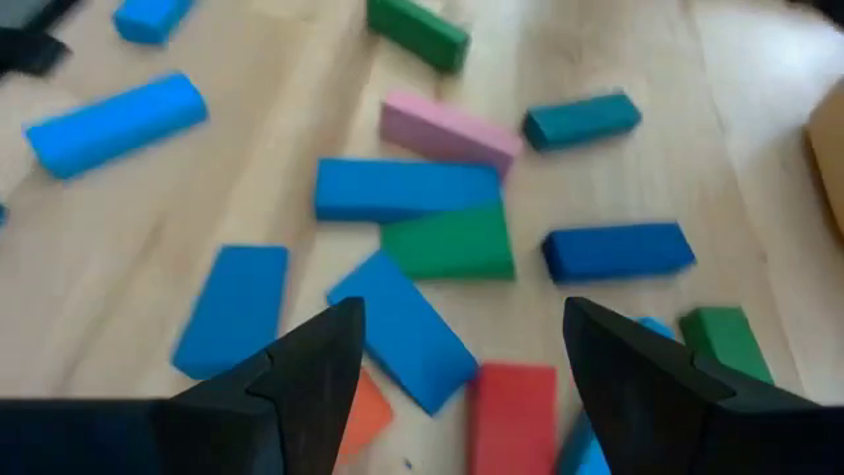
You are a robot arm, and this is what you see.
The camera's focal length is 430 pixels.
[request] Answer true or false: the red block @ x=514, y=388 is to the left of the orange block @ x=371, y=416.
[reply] false
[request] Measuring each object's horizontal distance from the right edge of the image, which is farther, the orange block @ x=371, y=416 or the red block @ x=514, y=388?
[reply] the orange block
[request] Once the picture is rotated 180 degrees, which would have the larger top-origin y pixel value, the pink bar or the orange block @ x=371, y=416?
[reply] the pink bar
